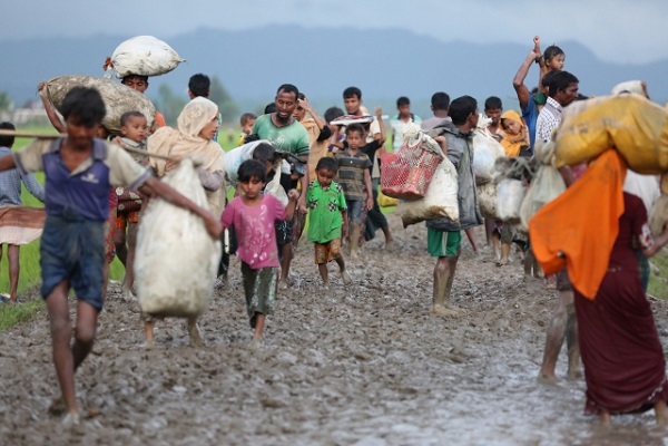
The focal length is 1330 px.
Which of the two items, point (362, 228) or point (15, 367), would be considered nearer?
point (15, 367)

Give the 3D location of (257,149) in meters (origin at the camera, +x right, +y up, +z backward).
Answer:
(-0.66, 0.64, -11.57)

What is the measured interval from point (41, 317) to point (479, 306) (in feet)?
13.9

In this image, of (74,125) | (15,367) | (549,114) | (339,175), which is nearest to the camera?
(74,125)

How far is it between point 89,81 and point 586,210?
508 cm

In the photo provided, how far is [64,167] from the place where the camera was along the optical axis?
7387 mm

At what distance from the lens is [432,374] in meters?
9.59

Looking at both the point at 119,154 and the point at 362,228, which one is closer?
the point at 119,154

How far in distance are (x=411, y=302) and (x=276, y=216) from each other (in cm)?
368

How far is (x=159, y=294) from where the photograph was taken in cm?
780

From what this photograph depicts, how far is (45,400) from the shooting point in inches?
326

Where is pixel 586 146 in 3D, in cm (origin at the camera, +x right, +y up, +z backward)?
(143, 43, -754)

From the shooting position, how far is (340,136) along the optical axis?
17.6 meters

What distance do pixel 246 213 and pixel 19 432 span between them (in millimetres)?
2915

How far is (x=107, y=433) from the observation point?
7434 mm

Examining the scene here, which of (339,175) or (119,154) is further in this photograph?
(339,175)

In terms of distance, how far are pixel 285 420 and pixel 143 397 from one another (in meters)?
1.05

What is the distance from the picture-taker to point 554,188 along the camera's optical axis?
8.21m

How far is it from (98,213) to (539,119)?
18.3 feet

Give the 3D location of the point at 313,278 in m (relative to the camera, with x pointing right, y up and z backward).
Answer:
(-0.24, -0.63, -15.16)

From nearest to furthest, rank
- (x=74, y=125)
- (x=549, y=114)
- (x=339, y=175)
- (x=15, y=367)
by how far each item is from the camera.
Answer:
(x=74, y=125) → (x=15, y=367) → (x=549, y=114) → (x=339, y=175)

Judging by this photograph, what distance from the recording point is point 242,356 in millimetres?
9594

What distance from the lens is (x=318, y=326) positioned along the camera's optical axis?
11492mm
